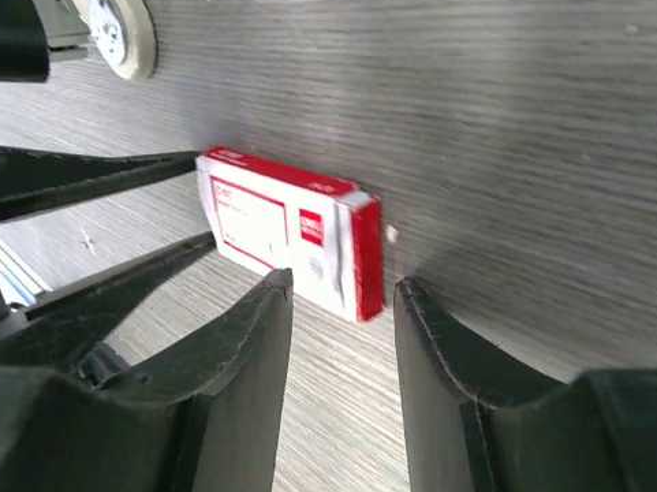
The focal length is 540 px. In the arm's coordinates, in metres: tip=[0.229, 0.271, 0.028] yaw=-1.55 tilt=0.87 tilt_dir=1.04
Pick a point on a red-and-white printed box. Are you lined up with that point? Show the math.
Red-and-white printed box: pixel (275, 213)
Spot straight below the gripper: (346, 281)
Gap right in the picture ≈ -0.030 m
Gap up in the picture ≈ 0.012 m
Picture right, in the arm's axes = (cos(yaw), sin(yaw)) = (cos(-1.55), sin(-1.55)) = (0.021, -1.000)
Picture up, in the arm's axes = (-sin(yaw), cos(yaw)) = (1.000, 0.021)
Move = gap right × picture right + gap up × picture up = -0.030 × (0.021, -1.000) + 0.012 × (1.000, 0.021) = (0.011, 0.030) m
New position = tip + move = (0.229, 0.271) + (0.011, 0.030) = (0.240, 0.301) m
Length of the move = √(0.011² + 0.030²) = 0.032 m
Lined up (within 0.02 m)? 0.032 ≥ 0.02, so no
